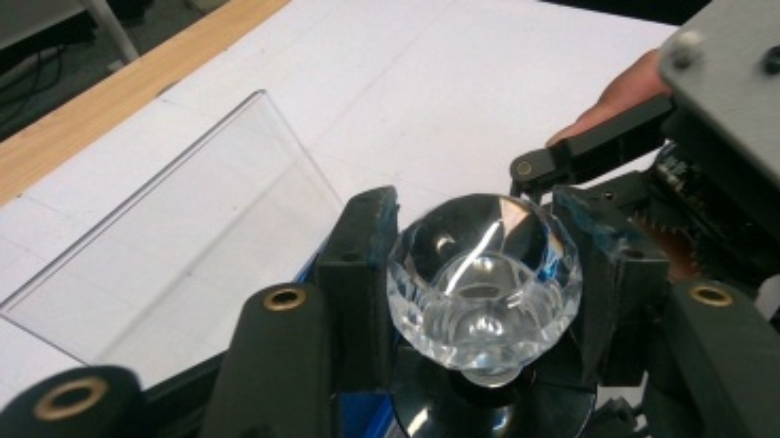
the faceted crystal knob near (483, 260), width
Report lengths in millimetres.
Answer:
40
